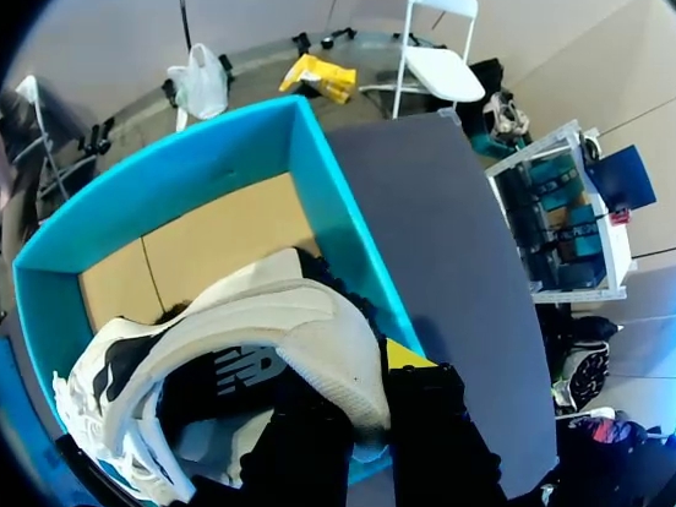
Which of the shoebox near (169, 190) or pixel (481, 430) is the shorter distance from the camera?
The shoebox near (169, 190)
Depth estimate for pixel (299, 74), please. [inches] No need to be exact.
Around 39 inches
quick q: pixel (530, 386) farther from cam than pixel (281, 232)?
Yes
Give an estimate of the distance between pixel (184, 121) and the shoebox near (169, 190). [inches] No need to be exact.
Around 47 inches
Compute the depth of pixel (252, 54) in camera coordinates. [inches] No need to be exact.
Around 44 inches
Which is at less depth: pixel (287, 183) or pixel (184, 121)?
Pixel (287, 183)
